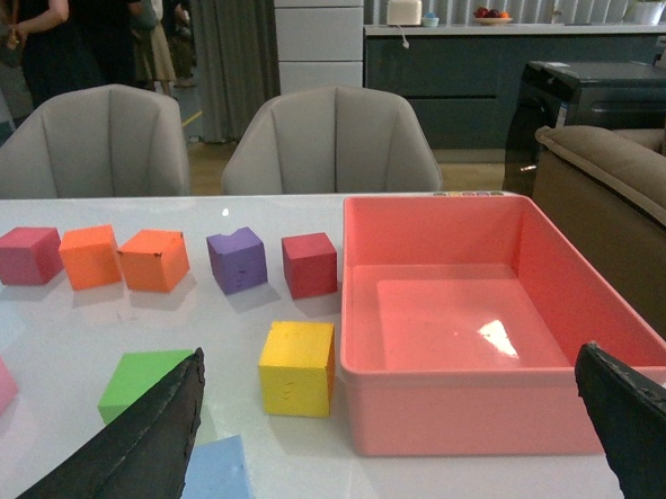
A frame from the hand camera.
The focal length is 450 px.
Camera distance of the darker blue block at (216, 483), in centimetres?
28.6 cm
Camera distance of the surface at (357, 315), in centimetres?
54.4 cm
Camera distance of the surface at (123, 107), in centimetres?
100.1 cm
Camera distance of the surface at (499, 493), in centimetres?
34.2 cm
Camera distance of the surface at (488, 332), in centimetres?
50.8 cm
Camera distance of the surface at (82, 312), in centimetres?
55.9 cm
